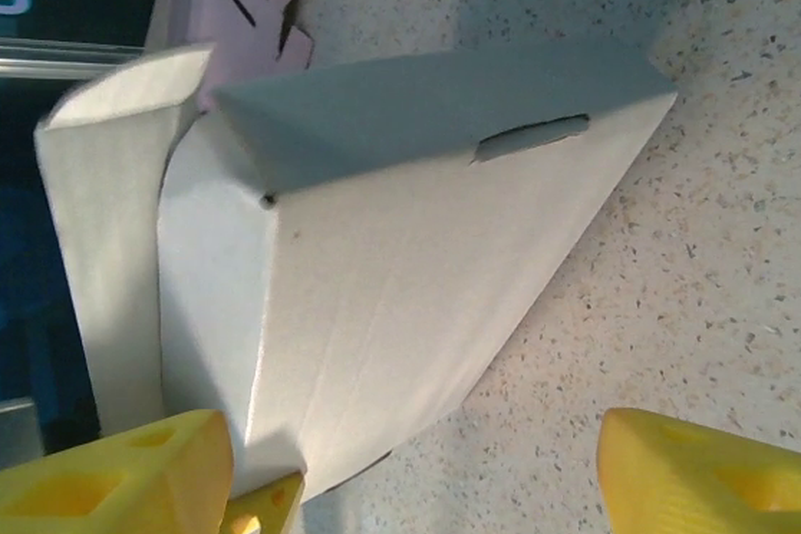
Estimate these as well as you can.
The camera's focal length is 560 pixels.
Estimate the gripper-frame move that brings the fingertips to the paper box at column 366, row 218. left by 0.009 m / up by 0.027 m / forward by 0.029 m
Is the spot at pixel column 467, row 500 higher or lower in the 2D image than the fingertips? lower
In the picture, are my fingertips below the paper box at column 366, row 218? yep
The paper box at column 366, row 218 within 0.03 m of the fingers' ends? nope
